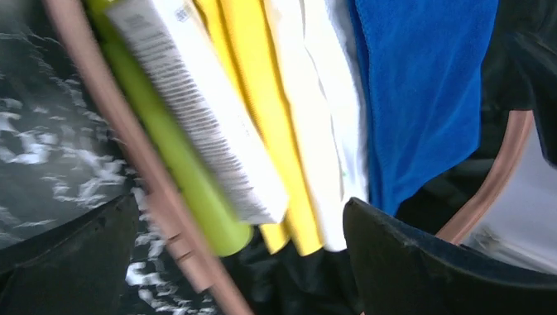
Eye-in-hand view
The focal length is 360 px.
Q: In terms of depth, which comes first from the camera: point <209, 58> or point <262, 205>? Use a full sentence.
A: Of point <262, 205> and point <209, 58>, the one nearer the lens is point <209, 58>.
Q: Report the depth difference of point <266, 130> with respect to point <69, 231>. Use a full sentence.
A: Seen from the camera, point <266, 130> lies further off than point <69, 231> by about 130 millimeters.
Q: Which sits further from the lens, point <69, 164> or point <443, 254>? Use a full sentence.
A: Of point <443, 254> and point <69, 164>, the camera is farther from point <69, 164>.
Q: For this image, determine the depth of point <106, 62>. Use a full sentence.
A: Measured from the camera, point <106, 62> is 186 millimeters away.
